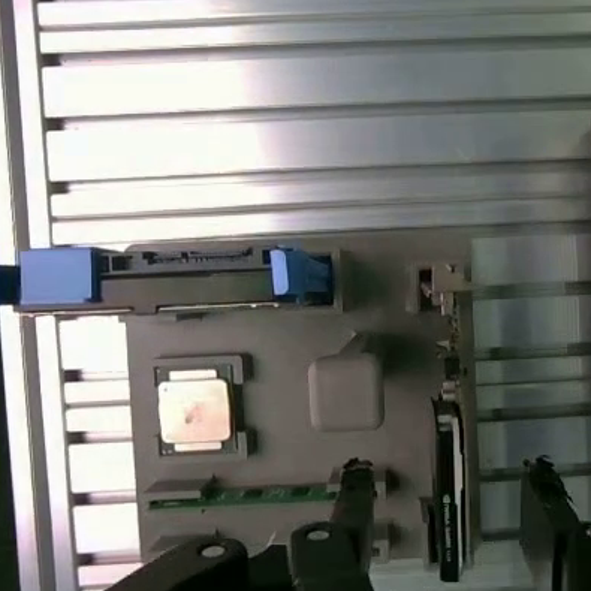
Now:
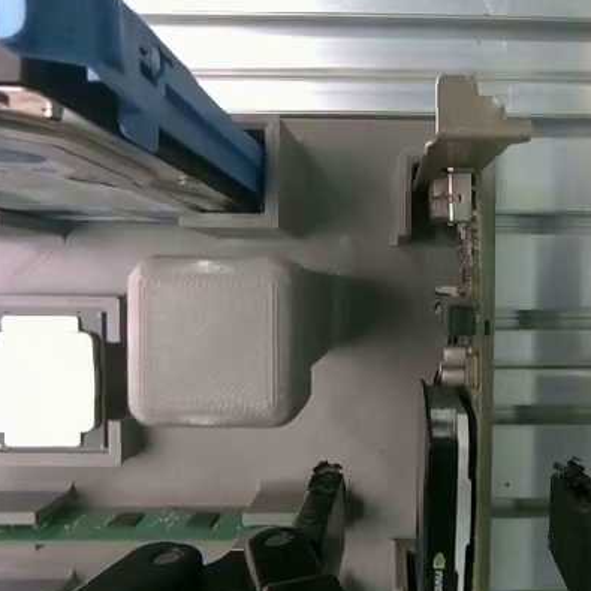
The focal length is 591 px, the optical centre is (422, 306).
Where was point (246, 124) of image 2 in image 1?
[318, 254]
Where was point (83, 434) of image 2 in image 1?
[222, 441]
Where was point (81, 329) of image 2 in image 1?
[218, 377]
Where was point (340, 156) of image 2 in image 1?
[372, 257]
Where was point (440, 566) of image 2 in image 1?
[448, 501]
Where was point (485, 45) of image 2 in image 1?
[460, 180]
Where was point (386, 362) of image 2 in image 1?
[408, 386]
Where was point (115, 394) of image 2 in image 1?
[240, 415]
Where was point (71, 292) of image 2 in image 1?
[207, 353]
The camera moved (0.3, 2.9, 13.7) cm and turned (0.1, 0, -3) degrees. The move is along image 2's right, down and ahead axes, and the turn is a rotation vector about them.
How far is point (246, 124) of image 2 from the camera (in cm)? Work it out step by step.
In image 1: (318, 254)
Lens distortion: small
With the camera's turn undone = (318, 254) rotated by (-0.1, 0, 3) degrees = (321, 250)
Disparity in y = 250 - 124 = 126 px
Pixels from centre = 250 - 306 = -56 px
Depth = (focal length * move down - pixels from centre * move ahead) / disparity = (591 * 2.9 - (-56) * 13.7) / 126 = (1713.9 - (-767.2)) / 126 = 2481.1 / 126 = 19.7 cm
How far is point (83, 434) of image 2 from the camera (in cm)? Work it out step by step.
In image 1: (222, 441)
Lens distortion: small
With the camera's turn undone = (222, 441) rotated by (-0.1, 0, 3) degrees = (215, 431)
Disparity in x = 215 - 83 = 132 px
Pixels from centre = 215 - 422 = -207 px
Depth = (focal length * move right - pixels from centre * move ahead) / disparity = (591 * 0.3 - (-207) * 13.7) / 132 = (177.3 - (-2835.9)) / 132 = 3013.2 / 132 = 22.8 cm
